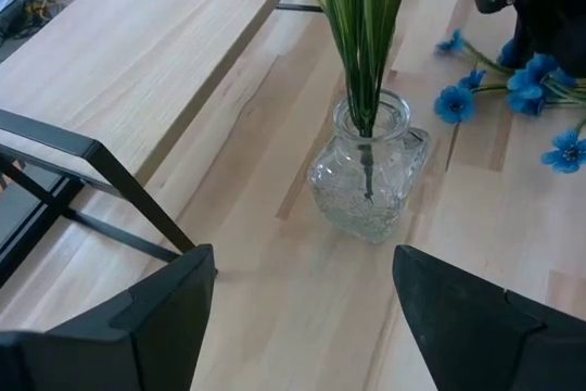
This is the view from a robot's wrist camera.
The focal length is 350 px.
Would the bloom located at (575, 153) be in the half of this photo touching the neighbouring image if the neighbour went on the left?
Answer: no
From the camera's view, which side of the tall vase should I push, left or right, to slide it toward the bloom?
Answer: left
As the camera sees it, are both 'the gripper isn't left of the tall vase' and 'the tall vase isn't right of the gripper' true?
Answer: no
